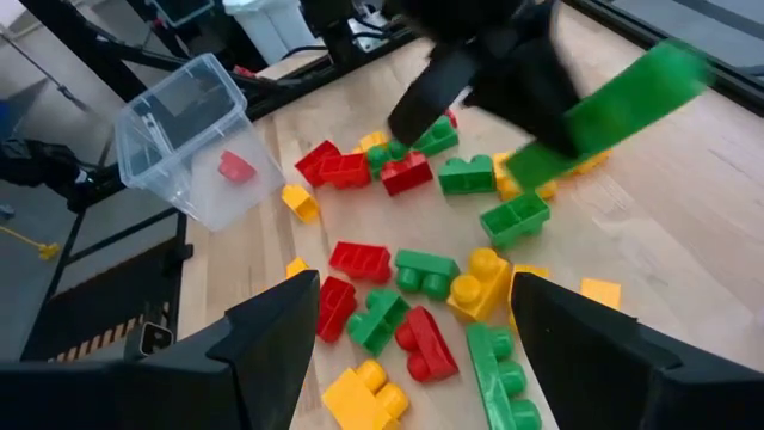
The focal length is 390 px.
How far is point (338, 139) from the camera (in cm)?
62.9
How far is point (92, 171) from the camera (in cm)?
79.9
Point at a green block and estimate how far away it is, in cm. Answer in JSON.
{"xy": [666, 77], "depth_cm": 18.3}
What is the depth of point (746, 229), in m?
0.342
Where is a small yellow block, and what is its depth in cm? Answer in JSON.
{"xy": [301, 202], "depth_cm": 52.3}
